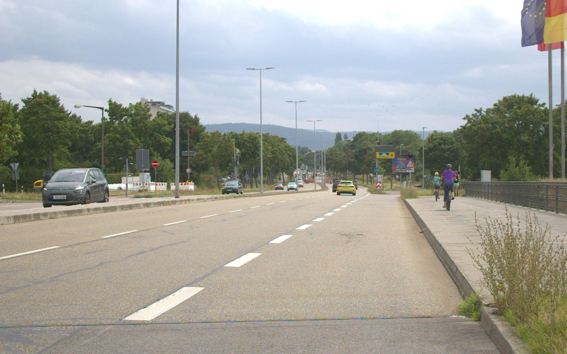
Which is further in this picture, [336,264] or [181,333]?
[336,264]

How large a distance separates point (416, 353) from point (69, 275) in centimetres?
689

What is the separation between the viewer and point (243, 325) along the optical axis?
10052 millimetres

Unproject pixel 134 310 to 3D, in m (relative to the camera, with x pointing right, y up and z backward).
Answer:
(-1.57, -1.40, -10.75)

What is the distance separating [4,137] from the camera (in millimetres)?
64205

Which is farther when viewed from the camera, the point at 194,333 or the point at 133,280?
the point at 133,280

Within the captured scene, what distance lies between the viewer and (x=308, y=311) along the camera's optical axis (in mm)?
11014

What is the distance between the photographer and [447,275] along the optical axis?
50.5 ft

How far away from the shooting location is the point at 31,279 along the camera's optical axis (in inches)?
530

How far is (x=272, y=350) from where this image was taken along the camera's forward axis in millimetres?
8548

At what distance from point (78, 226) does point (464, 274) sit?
14.0 meters

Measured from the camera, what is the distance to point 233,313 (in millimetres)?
10827

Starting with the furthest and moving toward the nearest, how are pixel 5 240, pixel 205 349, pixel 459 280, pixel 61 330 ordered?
pixel 5 240
pixel 459 280
pixel 61 330
pixel 205 349

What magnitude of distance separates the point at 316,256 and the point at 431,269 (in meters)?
2.77

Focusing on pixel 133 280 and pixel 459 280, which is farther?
pixel 459 280

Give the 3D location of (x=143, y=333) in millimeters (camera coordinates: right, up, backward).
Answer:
(-1271, -1414, -9267)

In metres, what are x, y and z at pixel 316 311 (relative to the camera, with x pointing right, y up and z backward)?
(0.35, -1.45, -11.05)

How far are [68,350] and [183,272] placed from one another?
6.37 metres

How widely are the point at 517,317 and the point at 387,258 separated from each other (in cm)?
913

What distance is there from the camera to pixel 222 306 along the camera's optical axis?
11420 mm

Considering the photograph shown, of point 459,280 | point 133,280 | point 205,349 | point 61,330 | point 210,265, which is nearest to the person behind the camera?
point 205,349

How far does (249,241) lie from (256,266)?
5.87m

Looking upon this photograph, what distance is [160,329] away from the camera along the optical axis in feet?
31.4
